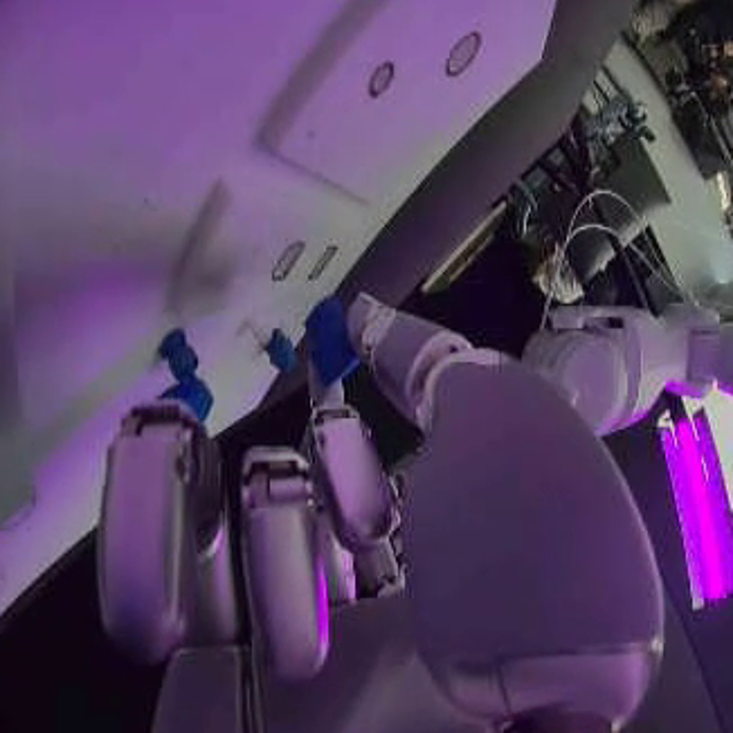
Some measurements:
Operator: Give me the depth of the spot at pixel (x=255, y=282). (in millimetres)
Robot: Around 157 mm.
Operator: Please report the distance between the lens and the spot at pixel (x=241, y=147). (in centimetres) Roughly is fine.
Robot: 9 cm, roughly.
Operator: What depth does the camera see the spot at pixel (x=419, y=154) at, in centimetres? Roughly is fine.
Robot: Close to 18 cm.
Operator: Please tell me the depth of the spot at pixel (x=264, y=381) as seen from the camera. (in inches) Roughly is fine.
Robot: Maybe 12 in.
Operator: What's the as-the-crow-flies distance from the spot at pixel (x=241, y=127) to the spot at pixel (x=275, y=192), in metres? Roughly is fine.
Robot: About 0.03 m.
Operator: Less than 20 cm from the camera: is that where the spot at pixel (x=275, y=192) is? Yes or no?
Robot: Yes
